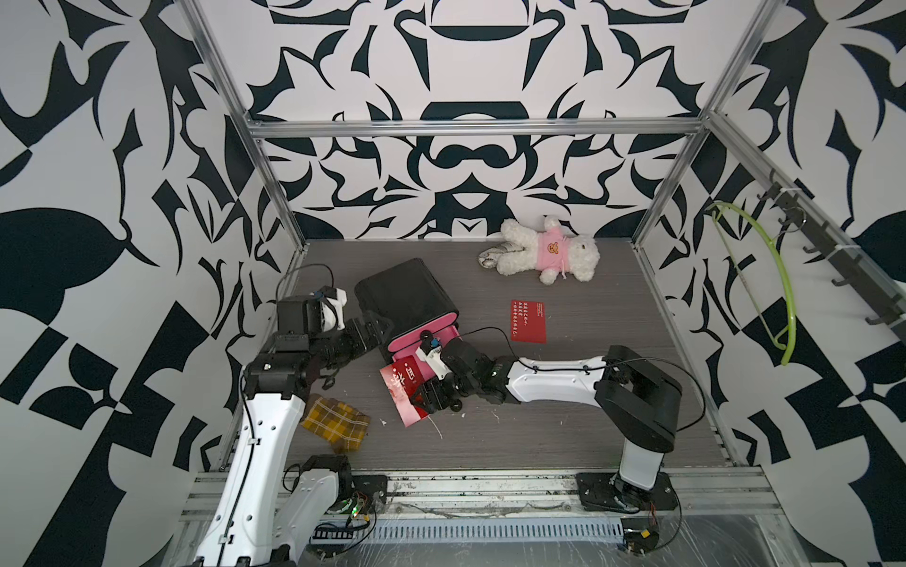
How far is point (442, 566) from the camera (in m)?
0.68
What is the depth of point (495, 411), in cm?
87.0
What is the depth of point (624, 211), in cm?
118.7
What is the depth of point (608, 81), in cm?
87.3
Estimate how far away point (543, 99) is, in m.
0.91
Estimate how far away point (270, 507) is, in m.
0.42
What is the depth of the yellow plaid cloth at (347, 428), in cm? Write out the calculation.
Opposite edges: (328, 424), (366, 431)
Physical size ≈ 9.3 cm
Apparent size = sqrt((366 - 328)^2 + (431 - 424)^2) = 39 px
Focal length ≈ 360 px
Depth = focal length * physical size / apparent size = 360 * 9.3 / 39 = 85.8 cm
